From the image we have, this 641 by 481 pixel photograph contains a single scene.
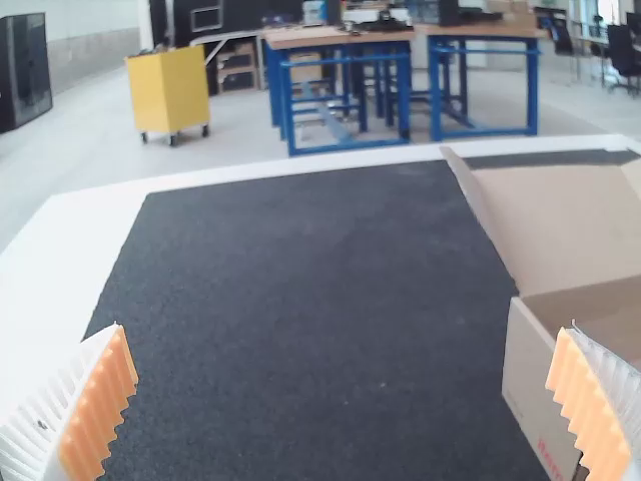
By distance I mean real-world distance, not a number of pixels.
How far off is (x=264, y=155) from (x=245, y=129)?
107.2 cm

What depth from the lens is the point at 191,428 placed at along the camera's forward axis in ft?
1.273

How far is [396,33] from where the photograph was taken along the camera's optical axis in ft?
9.414

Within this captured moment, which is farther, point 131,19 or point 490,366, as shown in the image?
point 131,19

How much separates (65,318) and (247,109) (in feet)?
18.455

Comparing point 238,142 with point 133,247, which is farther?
point 238,142

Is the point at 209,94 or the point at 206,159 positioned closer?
the point at 206,159

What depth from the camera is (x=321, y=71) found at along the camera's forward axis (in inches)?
248.26

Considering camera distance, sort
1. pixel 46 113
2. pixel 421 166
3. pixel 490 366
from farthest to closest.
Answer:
pixel 46 113
pixel 421 166
pixel 490 366

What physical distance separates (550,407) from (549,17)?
8998mm

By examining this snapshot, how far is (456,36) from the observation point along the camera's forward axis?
3.014 m

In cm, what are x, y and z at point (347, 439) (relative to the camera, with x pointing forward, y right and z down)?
(37.4, 0.1, 13.4)

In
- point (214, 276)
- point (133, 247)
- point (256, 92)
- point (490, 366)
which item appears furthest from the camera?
point (256, 92)

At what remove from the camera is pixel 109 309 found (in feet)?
1.838

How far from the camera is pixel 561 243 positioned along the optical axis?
396 millimetres

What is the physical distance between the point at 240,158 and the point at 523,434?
3.798 m

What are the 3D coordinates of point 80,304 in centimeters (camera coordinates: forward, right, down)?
(57.9, -31.0, 6.3)

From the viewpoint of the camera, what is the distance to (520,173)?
444 millimetres

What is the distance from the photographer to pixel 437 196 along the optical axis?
80.9cm

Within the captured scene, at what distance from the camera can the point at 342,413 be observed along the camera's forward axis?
15.80 inches

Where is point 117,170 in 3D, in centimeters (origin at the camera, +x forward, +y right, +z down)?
(405.8, -182.3, -63.8)

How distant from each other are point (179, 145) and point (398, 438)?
14.988ft

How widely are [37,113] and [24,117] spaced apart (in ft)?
1.831
